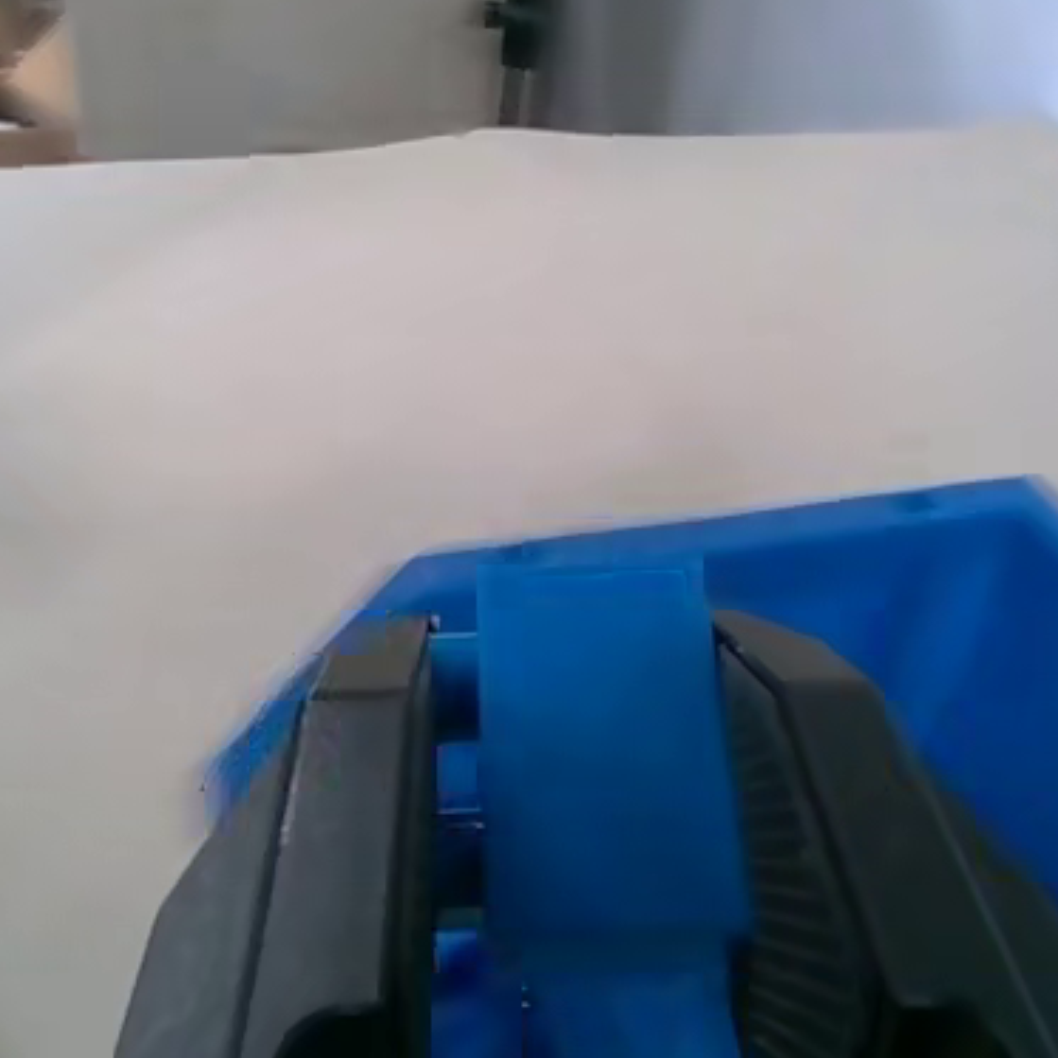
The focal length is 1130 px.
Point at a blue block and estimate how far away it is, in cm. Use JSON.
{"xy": [614, 855], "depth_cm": 8.0}
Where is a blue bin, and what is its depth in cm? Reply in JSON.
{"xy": [1005, 642], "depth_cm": 23.7}
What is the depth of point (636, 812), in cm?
8.1
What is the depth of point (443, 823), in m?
0.084
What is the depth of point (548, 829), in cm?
8.1
